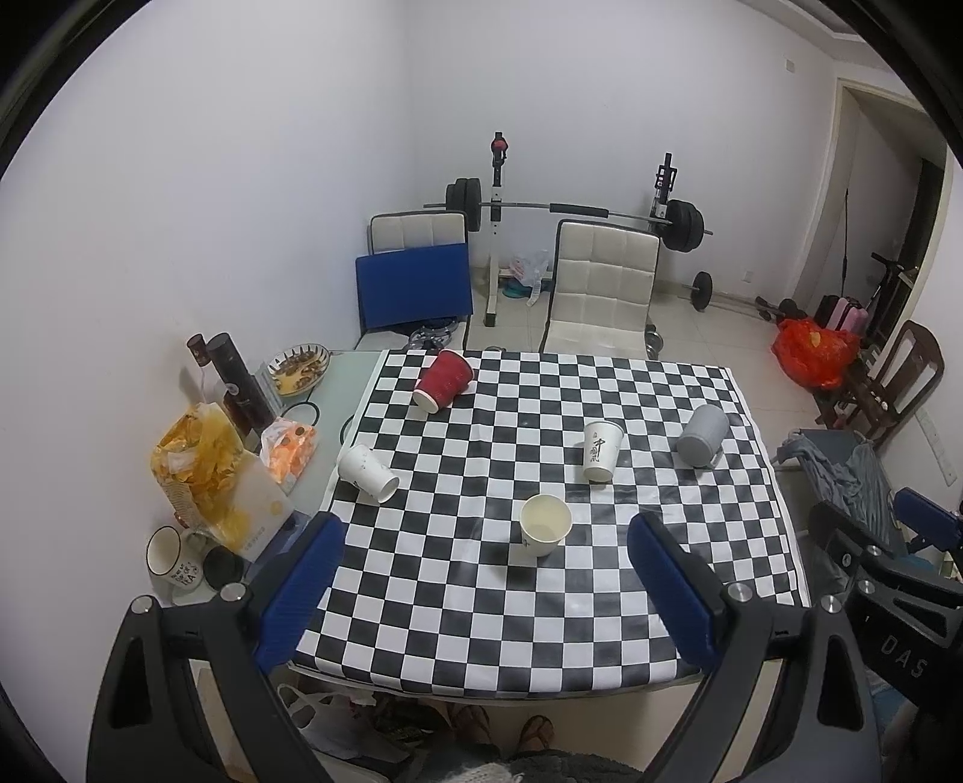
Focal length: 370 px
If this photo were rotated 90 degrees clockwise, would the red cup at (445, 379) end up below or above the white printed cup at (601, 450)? Above.
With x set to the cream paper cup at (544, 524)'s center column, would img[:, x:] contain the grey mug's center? Yes.
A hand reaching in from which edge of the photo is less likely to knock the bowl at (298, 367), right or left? Right.
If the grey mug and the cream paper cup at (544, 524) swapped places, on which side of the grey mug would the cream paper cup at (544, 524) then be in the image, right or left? Right.
